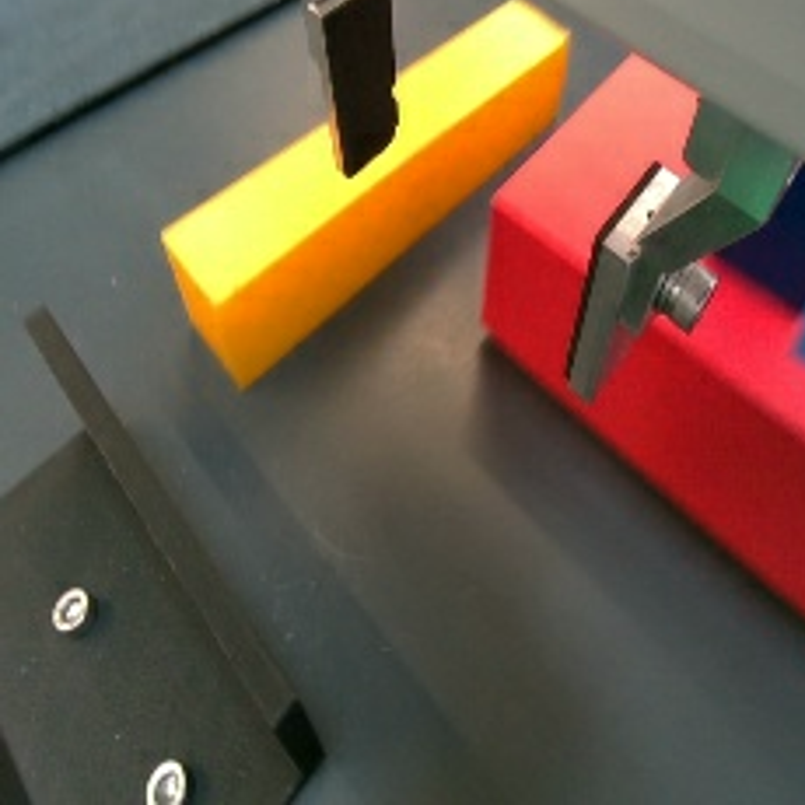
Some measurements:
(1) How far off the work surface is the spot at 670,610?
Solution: ~0.0 cm
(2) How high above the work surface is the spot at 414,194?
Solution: ~2.1 cm
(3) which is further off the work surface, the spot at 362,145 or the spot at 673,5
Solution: The spot at 673,5
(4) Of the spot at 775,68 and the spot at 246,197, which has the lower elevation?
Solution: The spot at 246,197
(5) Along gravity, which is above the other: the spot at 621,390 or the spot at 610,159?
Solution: The spot at 610,159
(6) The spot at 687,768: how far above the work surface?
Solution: ~0.0 cm
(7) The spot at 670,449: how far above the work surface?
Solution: ~2.0 cm
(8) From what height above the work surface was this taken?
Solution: ~17.1 cm
